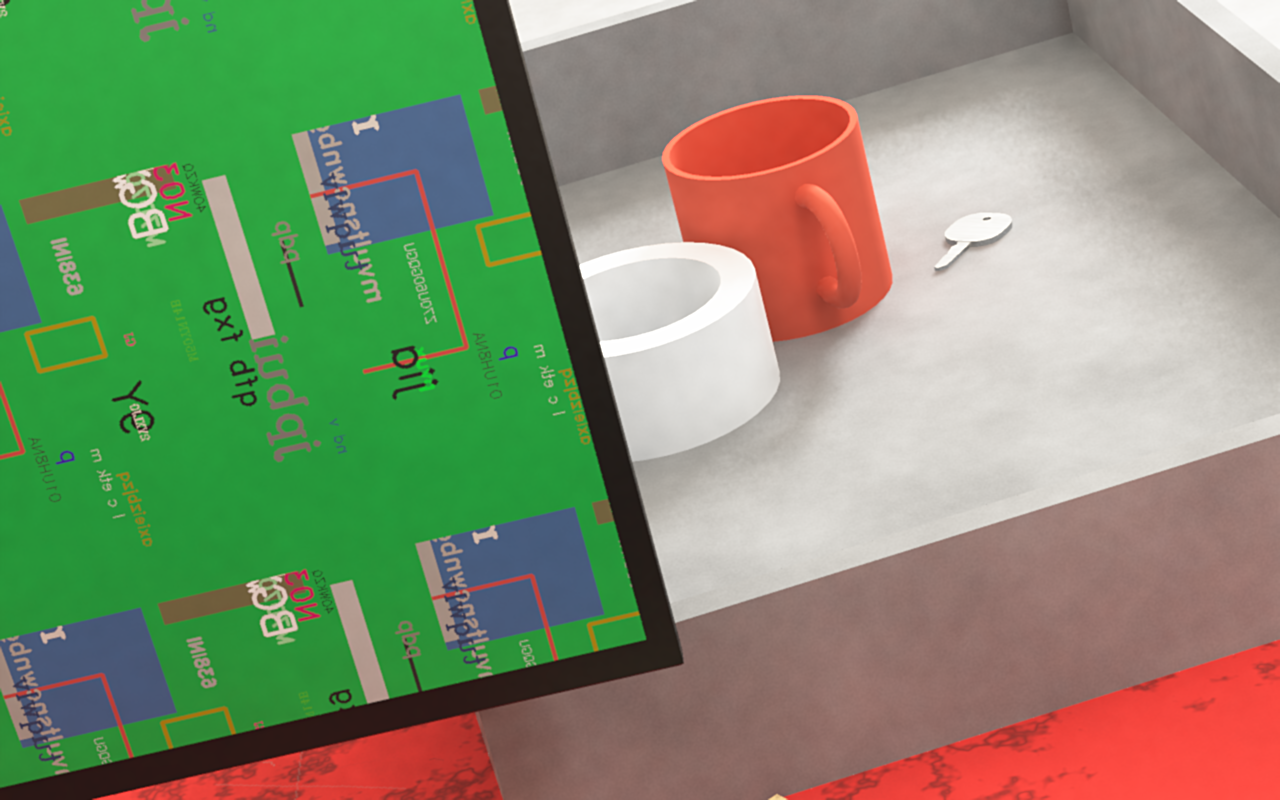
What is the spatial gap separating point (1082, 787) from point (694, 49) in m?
0.637

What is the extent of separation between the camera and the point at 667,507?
1298mm

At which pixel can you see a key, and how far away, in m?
(973, 234), 1.455 m

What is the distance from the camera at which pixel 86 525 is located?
95.9 centimetres

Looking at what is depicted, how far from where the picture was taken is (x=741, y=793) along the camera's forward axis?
3.595 feet

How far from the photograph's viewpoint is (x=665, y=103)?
162.4cm

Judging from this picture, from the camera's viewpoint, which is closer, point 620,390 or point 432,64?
point 432,64

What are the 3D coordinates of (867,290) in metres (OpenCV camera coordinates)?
(0.097, -0.047, 1.414)

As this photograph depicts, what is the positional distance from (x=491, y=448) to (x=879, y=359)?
1.450 ft

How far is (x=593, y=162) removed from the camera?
1629 millimetres

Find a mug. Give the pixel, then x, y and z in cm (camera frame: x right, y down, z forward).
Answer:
[787, 209], at (6.1, -7.9, 138.4)

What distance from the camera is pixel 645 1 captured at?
451.4 centimetres

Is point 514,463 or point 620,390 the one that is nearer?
point 514,463

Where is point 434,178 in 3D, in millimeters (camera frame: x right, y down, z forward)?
(-57, -61, 918)

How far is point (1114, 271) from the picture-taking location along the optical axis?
1.394 meters

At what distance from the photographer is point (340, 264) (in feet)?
3.044

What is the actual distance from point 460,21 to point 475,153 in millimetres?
38

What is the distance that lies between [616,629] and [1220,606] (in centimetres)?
23.5

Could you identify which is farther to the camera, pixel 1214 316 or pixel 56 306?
pixel 1214 316
